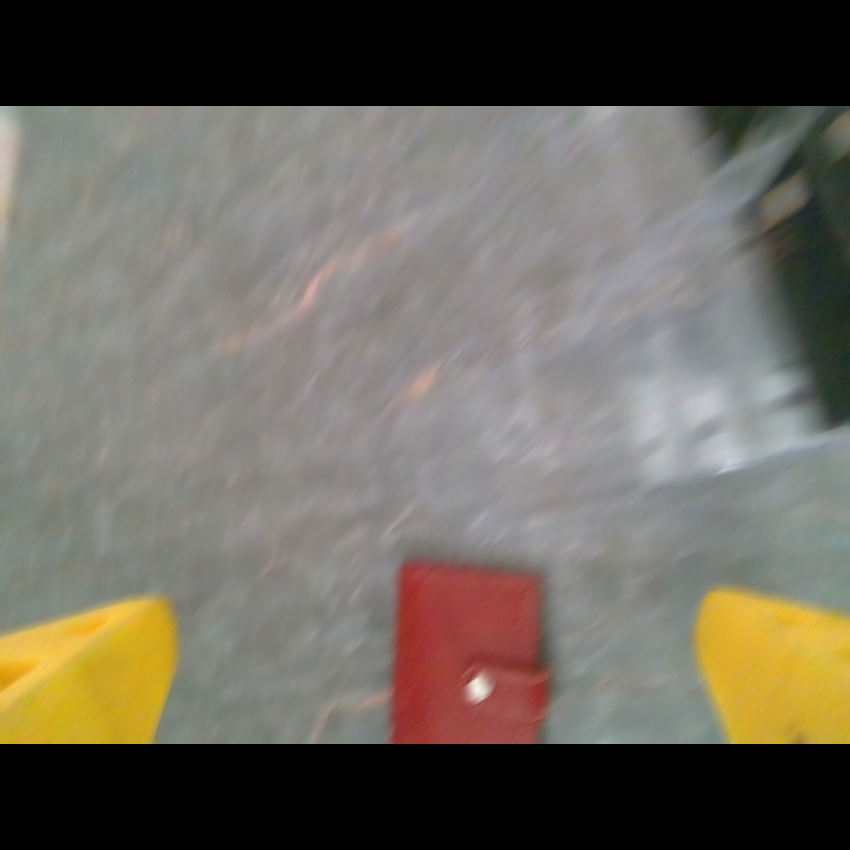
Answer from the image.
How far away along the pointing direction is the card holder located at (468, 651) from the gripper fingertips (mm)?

~112 millimeters

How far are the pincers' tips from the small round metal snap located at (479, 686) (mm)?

~185 millimeters

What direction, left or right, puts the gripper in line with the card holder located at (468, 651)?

right

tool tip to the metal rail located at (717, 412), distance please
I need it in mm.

~192 millimeters

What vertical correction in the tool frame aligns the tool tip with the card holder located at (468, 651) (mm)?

down: 143 millimeters

